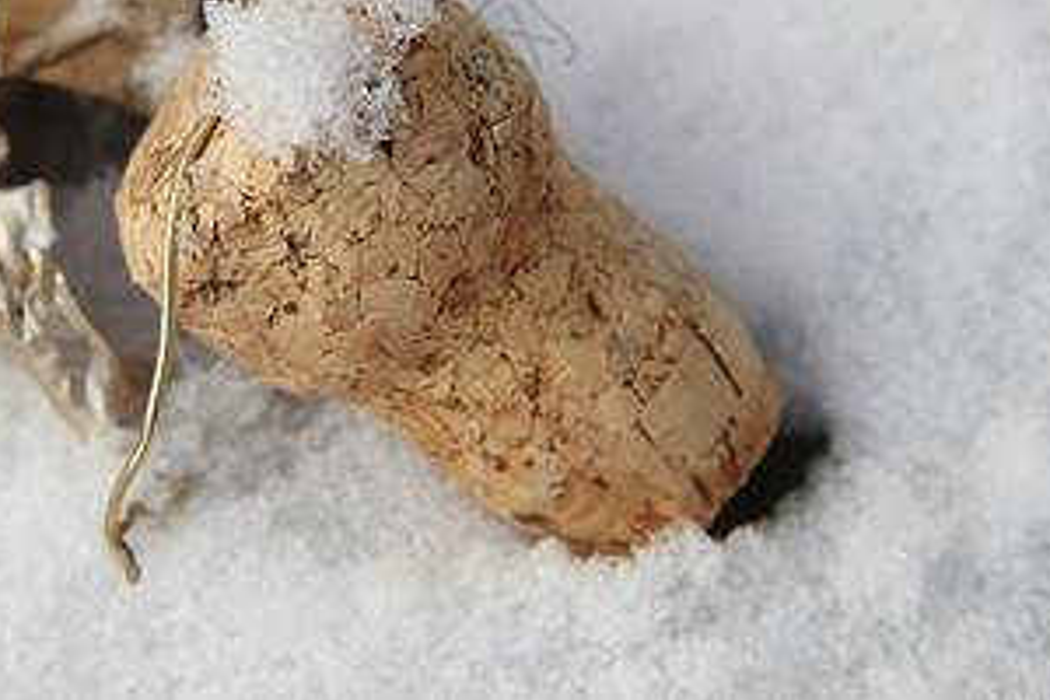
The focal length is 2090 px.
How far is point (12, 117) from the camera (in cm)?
16.1
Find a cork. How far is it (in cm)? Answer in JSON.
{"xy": [467, 299], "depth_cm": 13.6}
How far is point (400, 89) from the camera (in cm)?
12.9
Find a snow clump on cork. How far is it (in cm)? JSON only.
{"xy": [320, 54], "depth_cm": 12.7}
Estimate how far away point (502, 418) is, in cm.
14.4
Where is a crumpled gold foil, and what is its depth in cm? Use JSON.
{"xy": [1, 33], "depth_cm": 15.7}
